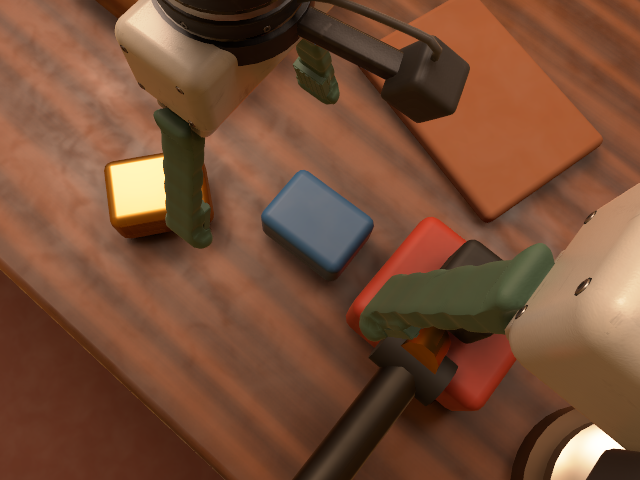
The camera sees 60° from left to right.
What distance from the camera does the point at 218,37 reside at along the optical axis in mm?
214

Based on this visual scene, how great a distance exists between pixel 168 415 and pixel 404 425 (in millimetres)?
221

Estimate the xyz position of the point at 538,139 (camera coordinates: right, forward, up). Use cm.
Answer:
(23.6, 59.5, 10.8)

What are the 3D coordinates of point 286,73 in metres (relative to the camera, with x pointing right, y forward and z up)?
(-0.038, 0.626, 0.189)

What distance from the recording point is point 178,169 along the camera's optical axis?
0.973ft

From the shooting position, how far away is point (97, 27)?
24.76 inches

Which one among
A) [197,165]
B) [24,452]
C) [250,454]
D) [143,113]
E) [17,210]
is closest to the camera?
[197,165]

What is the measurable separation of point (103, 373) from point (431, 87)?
1.202m

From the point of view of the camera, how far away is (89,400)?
121.2 centimetres

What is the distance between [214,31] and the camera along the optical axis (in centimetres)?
21.1

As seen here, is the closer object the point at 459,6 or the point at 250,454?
the point at 250,454

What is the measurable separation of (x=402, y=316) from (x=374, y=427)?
9.63 inches

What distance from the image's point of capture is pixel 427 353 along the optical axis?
433mm

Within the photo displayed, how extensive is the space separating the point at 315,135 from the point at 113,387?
88.4 cm

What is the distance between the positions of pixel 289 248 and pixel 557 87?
354 millimetres

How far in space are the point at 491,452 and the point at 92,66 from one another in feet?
1.900

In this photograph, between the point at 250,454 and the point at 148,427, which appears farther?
the point at 148,427

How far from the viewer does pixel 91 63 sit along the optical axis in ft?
2.018

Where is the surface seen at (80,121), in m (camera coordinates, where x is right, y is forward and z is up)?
(-0.258, 0.594, 0.128)

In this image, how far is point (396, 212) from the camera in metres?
0.584

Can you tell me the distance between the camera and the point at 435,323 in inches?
7.39

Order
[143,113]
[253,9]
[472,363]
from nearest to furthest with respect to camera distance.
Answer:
[253,9], [472,363], [143,113]

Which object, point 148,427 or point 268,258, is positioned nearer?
point 268,258
